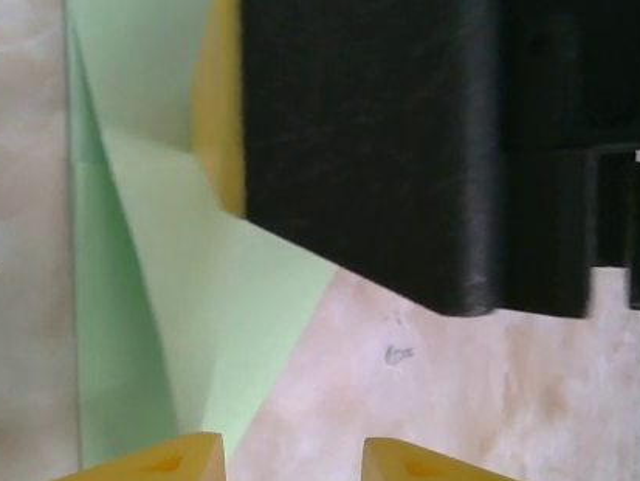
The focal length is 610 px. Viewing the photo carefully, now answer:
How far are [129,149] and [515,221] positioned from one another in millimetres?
83

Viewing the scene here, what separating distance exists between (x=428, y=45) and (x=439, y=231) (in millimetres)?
19

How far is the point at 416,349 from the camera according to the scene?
19.2cm

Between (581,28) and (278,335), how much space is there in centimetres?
10.5

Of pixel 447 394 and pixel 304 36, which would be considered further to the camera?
pixel 447 394

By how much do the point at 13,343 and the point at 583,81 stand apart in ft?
0.311

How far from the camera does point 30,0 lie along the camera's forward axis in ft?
0.358

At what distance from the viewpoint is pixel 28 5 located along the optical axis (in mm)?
109

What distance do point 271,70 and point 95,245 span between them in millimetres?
60

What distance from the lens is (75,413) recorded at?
0.109 metres

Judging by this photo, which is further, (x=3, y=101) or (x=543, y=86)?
(x=3, y=101)

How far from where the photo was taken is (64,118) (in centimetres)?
11.2

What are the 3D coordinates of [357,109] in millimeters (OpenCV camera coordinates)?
(4, -14, 68)

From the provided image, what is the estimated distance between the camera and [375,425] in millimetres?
174

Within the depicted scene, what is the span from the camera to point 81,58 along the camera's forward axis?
11.6 centimetres

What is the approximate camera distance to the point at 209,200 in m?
0.136

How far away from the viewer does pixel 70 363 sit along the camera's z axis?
0.359 ft

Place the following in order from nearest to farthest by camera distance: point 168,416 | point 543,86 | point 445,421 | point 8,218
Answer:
1. point 543,86
2. point 8,218
3. point 168,416
4. point 445,421

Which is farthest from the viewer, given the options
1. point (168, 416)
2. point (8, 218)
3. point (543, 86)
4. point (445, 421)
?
point (445, 421)

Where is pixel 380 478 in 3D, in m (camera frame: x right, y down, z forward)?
(0.007, 0.030, 0.076)

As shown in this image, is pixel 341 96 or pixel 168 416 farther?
pixel 168 416

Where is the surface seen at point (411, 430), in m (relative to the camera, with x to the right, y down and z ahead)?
(0.028, 0.058, 0.187)
